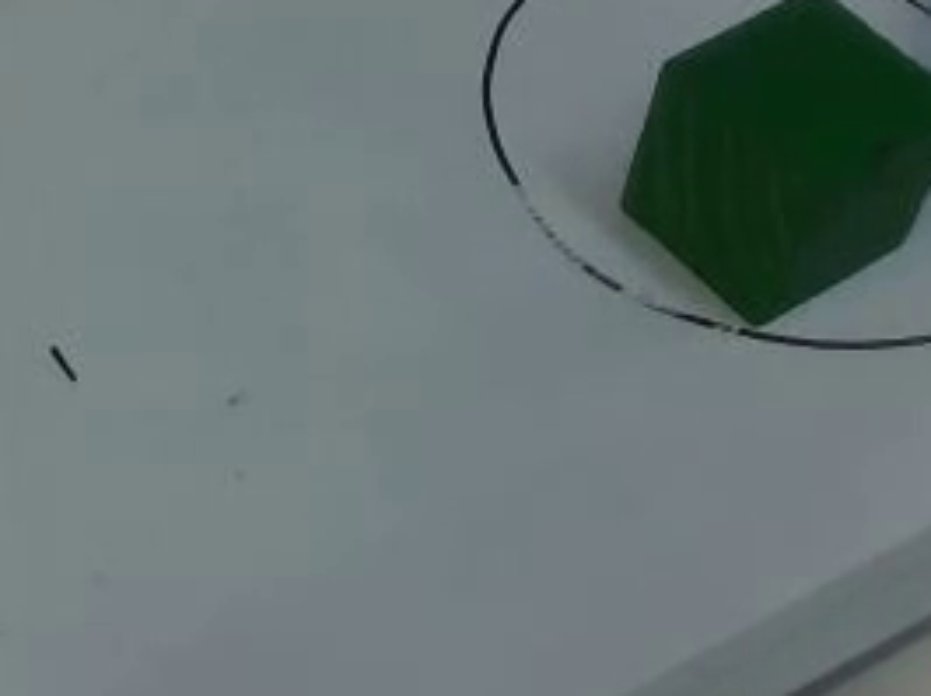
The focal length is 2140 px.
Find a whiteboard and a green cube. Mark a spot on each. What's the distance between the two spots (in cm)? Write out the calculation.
Whiteboard: pixel (134, 529), depth ≈ 47.2 cm
Green cube: pixel (796, 134), depth ≈ 48.1 cm
Offset in the image plane ≈ 17.2 cm
Depth offset = 48.1 - 47.2 = 0.9 cm
Total distance = √(offset in the image plane² + depth offset²) = √(17.2² + 0.9²) = 17.2 cm
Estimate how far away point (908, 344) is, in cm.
50.9
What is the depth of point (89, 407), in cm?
49.5
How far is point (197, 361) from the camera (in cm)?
50.4
